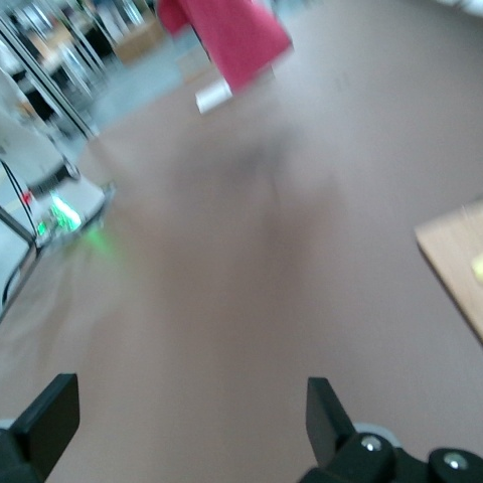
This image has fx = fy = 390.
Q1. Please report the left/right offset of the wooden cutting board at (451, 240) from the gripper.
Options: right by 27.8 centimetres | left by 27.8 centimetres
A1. right by 27.8 centimetres

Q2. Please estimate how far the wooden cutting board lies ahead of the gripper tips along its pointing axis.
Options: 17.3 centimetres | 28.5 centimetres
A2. 28.5 centimetres

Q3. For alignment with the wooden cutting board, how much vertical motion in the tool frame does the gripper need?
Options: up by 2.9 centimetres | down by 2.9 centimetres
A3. up by 2.9 centimetres

